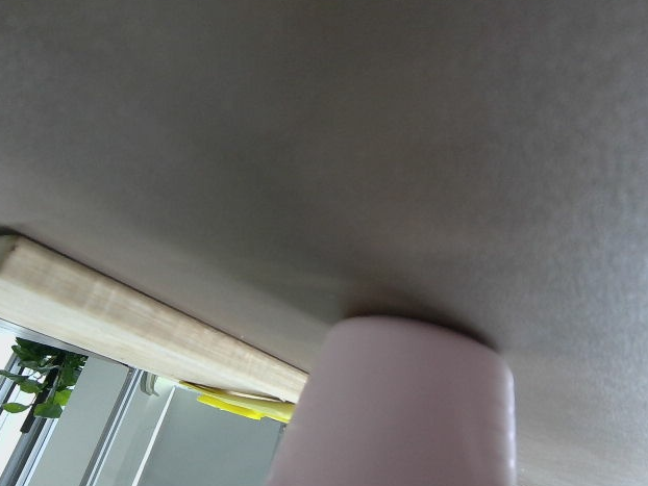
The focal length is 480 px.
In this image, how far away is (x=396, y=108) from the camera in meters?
0.060

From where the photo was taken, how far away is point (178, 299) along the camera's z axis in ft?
0.655

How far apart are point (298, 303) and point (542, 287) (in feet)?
0.260

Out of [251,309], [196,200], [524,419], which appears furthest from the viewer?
[524,419]

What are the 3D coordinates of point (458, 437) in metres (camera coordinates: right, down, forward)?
(0.031, 0.045, 0.112)

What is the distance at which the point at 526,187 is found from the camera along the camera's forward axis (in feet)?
0.219

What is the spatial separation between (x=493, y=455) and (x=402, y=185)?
77mm

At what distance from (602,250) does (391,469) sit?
0.065 m

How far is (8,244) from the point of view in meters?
0.173

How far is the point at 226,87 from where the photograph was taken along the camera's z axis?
0.066 m

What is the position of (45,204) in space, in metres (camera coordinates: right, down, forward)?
(-0.079, -0.011, 0.135)

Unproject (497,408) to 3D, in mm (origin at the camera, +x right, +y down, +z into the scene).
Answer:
(44, 42, 122)

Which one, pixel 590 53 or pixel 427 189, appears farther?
pixel 427 189

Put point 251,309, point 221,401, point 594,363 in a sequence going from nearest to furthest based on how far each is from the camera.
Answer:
point 594,363 < point 251,309 < point 221,401

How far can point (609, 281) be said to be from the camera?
0.084m

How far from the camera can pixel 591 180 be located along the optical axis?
62mm

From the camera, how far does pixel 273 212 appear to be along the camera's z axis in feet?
0.320

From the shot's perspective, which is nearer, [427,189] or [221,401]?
[427,189]

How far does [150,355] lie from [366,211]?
23.6 centimetres

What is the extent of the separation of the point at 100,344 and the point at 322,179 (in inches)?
12.01

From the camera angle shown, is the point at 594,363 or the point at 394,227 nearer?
the point at 394,227

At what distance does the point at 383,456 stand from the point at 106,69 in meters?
0.094

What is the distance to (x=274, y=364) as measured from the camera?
0.267m
